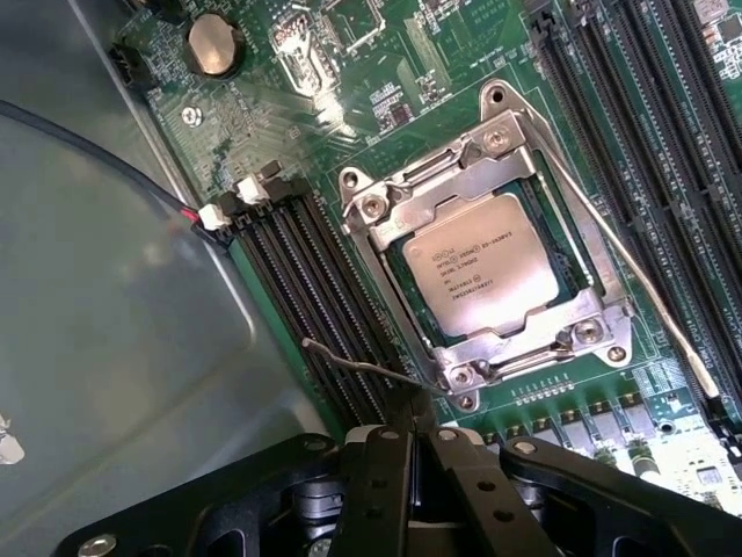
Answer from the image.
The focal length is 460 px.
[request] To bring the green motherboard at pixel <268, 116> to the cpu, should the robot move it toward the left or the right side of the image?
[reply] right
[request] Hey, quick question: would the cpu be narrow enough for the gripper if the fingers open to 0.1 meters? Write 1 for yes and 0 for no.
[reply] 1
[request] On screen, is the green motherboard at pixel <268, 116> positioned down or up compared with the cpu?
[reply] up
